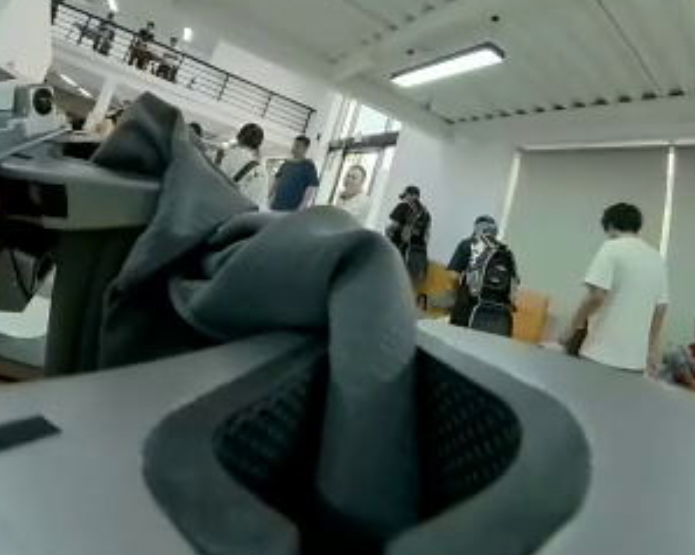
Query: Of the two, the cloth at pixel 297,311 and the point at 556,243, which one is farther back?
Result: It would be the point at 556,243.
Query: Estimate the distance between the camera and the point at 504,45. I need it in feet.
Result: Somewhere near 7.0 ft.
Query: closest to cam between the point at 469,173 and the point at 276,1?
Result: I'd say the point at 276,1.
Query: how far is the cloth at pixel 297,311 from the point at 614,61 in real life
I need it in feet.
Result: Roughly 10.0 ft in a straight line.
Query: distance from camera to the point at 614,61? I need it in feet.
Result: The depth is 6.1 ft.
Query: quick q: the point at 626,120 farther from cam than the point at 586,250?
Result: no
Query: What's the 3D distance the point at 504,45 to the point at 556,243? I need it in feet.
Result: Roughly 6.8 ft.
